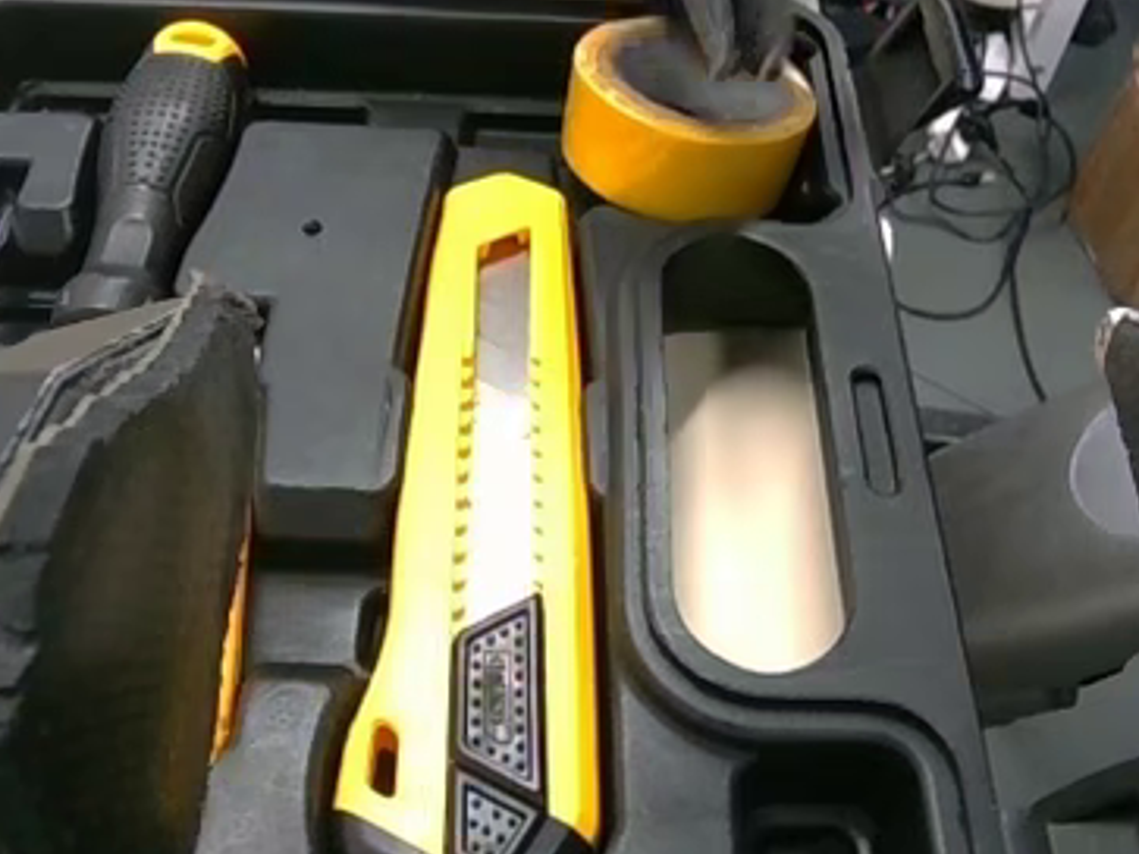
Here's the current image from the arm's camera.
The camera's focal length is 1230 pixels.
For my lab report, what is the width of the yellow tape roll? 4.4 cm.
